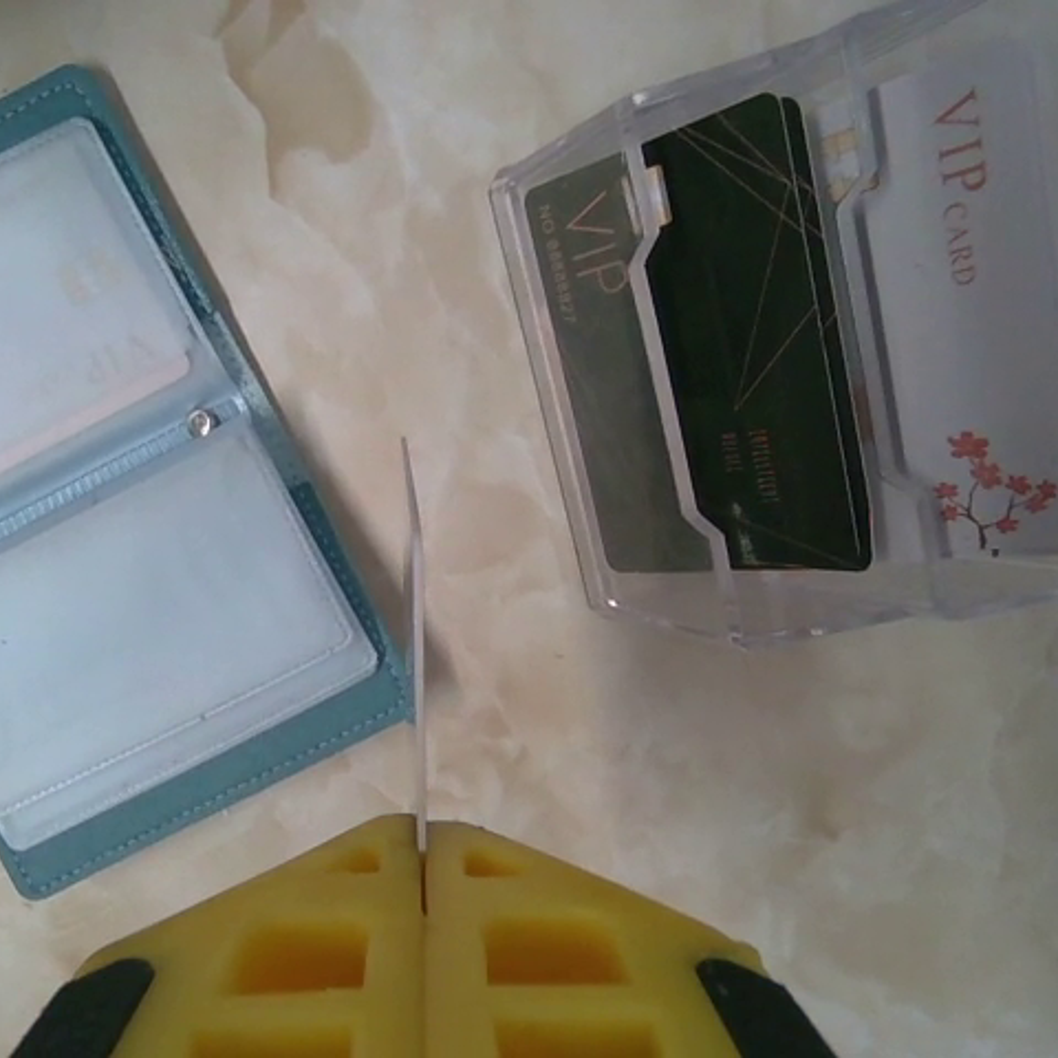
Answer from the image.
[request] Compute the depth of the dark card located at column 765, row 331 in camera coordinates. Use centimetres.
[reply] The camera is 15.9 cm from the dark card located at column 765, row 331.
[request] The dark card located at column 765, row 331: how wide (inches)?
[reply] Best guess: 1.2 in.
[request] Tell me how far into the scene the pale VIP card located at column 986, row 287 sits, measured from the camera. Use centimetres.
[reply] The depth is 15.0 cm.
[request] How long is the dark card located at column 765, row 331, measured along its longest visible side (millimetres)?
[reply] It measures roughly 85 mm.
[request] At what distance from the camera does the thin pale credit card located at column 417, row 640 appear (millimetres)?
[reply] 208 mm.
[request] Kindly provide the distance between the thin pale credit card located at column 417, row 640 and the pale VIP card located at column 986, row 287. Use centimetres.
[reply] I get 13.4 cm.
